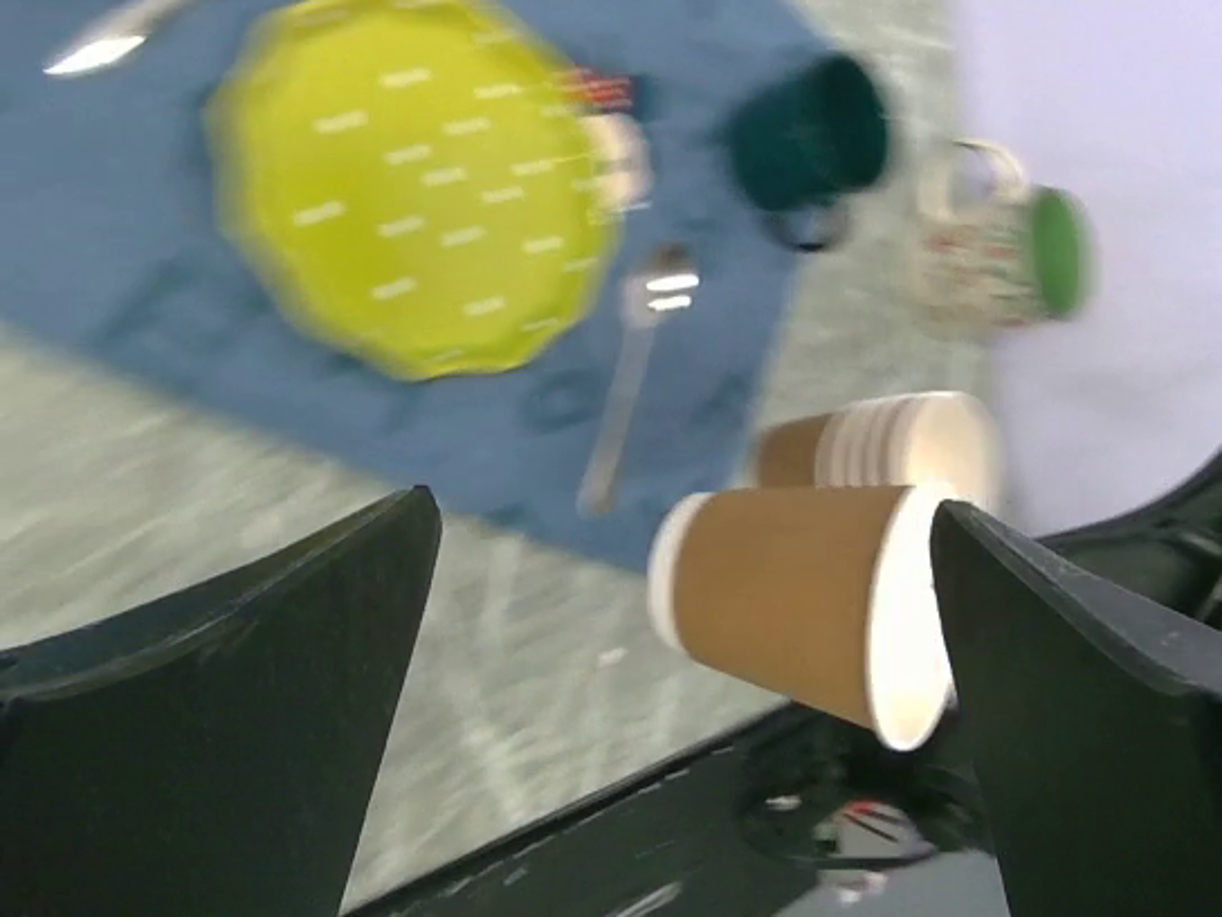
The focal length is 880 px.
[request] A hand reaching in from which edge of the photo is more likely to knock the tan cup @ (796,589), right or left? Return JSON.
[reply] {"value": "right"}
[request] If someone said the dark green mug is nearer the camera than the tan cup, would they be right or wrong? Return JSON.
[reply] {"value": "wrong"}
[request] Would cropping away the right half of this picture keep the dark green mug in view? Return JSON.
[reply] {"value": "no"}
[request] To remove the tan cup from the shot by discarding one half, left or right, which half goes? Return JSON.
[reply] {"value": "right"}
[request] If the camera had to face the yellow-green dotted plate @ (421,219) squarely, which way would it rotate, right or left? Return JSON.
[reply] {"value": "left"}
